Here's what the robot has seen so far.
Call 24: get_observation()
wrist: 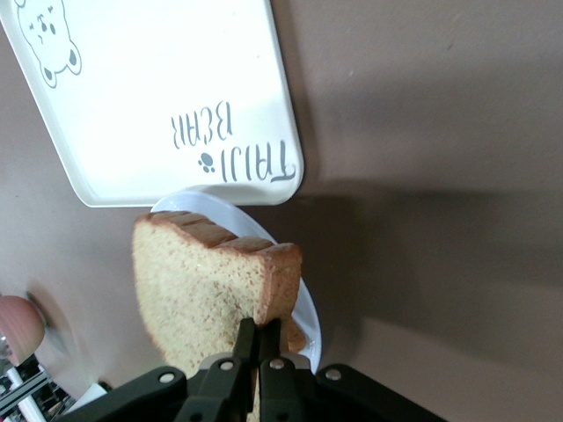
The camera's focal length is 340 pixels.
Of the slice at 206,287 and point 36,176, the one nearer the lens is the slice at 206,287.
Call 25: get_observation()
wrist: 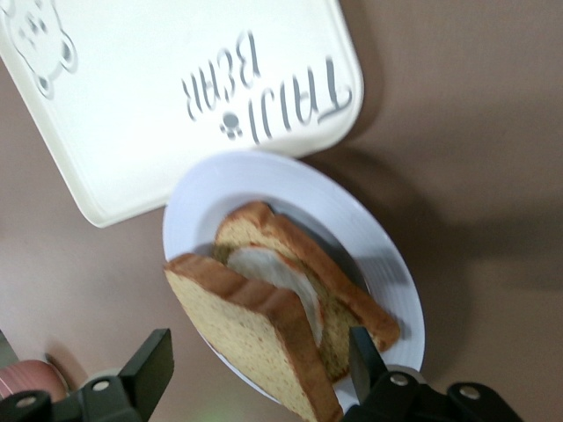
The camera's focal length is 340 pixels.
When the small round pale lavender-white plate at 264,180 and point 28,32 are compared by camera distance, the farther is point 28,32.
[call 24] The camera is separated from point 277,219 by eleven inches.
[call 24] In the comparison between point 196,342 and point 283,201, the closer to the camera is point 196,342.
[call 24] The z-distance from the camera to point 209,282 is seven inches.
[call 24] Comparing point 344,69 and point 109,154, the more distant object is point 109,154.
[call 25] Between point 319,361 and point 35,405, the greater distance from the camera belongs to point 319,361.
